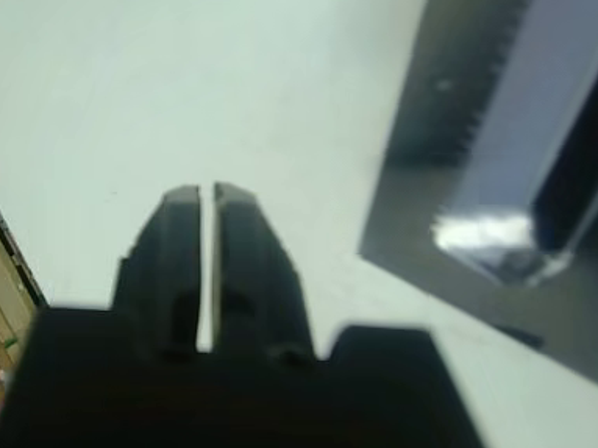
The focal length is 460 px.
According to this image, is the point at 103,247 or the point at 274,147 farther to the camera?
the point at 103,247

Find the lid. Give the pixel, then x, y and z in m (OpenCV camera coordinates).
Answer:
(573, 120), at (0.059, -0.023, 0.116)

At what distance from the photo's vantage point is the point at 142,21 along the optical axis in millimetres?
186

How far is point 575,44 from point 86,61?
0.677 feet

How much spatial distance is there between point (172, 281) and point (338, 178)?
10.0cm

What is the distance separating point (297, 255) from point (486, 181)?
0.267 ft

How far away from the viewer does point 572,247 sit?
12.8 centimetres

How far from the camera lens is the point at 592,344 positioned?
5.38 inches

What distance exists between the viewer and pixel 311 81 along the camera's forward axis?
0.507ft

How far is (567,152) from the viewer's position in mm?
119

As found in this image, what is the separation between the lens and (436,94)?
0.13 m

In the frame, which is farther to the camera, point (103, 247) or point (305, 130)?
point (103, 247)

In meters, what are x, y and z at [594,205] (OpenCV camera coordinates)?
(0.066, -0.004, 0.121)

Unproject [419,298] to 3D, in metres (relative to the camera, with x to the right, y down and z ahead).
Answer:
(0.039, 0.025, 0.165)

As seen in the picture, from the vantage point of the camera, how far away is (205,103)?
18.7 cm

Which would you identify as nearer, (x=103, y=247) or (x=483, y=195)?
(x=483, y=195)

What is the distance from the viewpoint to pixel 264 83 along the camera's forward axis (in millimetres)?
166

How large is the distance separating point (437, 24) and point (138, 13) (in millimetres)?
123
